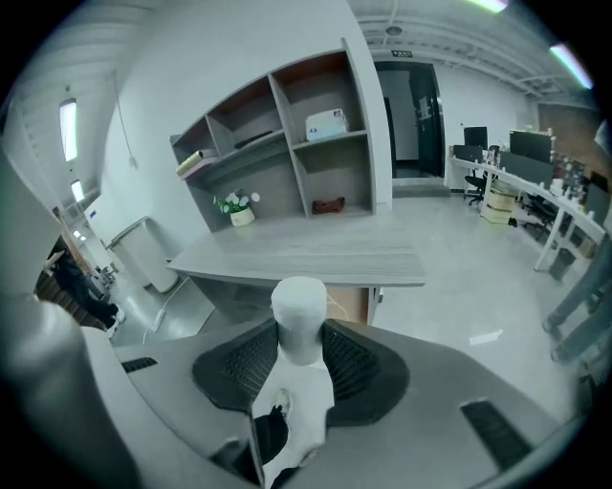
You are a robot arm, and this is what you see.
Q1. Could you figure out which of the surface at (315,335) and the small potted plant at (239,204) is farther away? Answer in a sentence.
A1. Of the two, the surface at (315,335) and the small potted plant at (239,204), the farther is the small potted plant at (239,204).

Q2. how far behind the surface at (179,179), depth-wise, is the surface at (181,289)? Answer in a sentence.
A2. The distance from the camera to the surface at (181,289) exceeds that to the surface at (179,179) by 398 mm.

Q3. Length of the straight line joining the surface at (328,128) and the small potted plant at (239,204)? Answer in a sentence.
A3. The distance from the surface at (328,128) to the small potted plant at (239,204) is 506 mm.

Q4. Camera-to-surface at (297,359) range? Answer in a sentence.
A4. Looking through the camera, the surface at (297,359) is about 103 mm away.

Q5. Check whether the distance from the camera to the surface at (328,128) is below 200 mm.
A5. No.

